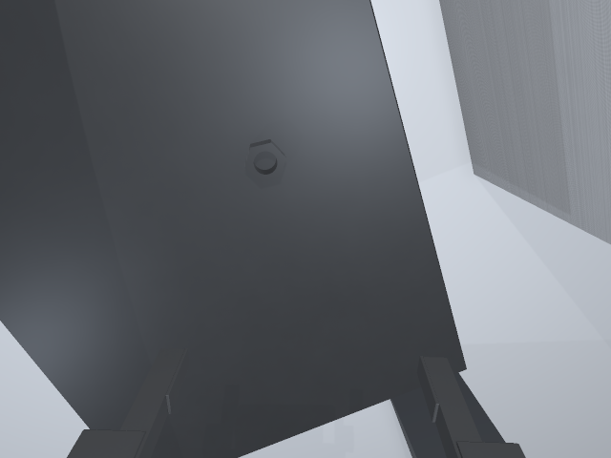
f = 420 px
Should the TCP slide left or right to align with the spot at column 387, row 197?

right

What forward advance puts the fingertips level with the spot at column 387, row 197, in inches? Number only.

13.0

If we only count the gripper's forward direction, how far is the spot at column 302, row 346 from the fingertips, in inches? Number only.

12.2

